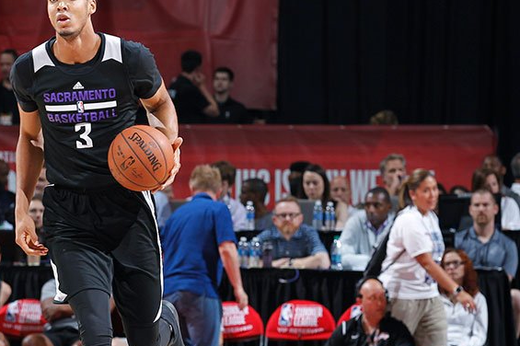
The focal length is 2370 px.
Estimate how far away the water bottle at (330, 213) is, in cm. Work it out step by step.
Edges: (331, 200), (330, 230)
Real size: about 27.7 cm
Size in pixels = sqrt((331 - 330)^2 + (230 - 200)^2) = 30 px
Depth = focal length * real size / size in pixels = 2370 * 27.7 / 30 = 2188.3 cm
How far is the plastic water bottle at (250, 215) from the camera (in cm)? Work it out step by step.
Edges: (248, 200), (253, 230)
Real size: about 27.9 cm
Size in pixels = sqrt((253 - 248)^2 + (230 - 200)^2) = 30 px
Depth = focal length * real size / size in pixels = 2370 * 27.9 / 30 = 2204.1 cm
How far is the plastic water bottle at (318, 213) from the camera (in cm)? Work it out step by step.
Edges: (318, 200), (318, 230)
Real size: about 27.5 cm
Size in pixels = 230 - 200 = 30 px
Depth = focal length * real size / size in pixels = 2370 * 27.5 / 30 = 2172.5 cm
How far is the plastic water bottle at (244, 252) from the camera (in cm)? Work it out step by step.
Edges: (244, 236), (244, 268)
Real size: about 26.4 cm
Size in pixels = 268 - 236 = 32 px
Depth = focal length * real size / size in pixels = 2370 * 26.4 / 32 = 1955.2 cm
